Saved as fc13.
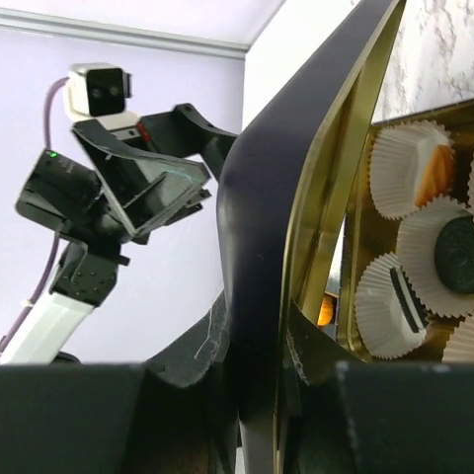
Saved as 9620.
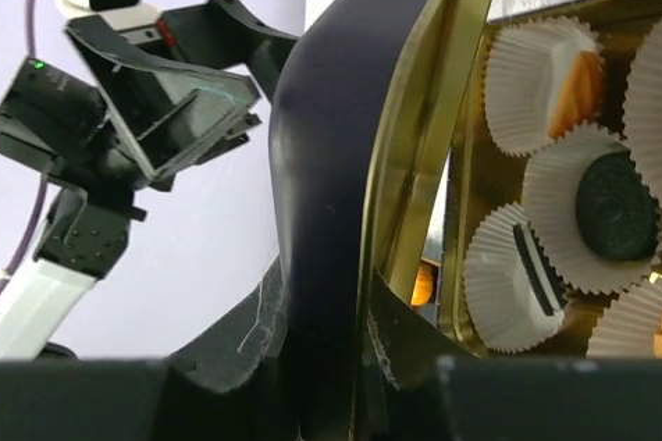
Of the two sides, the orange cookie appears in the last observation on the right.
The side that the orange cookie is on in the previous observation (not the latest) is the right.
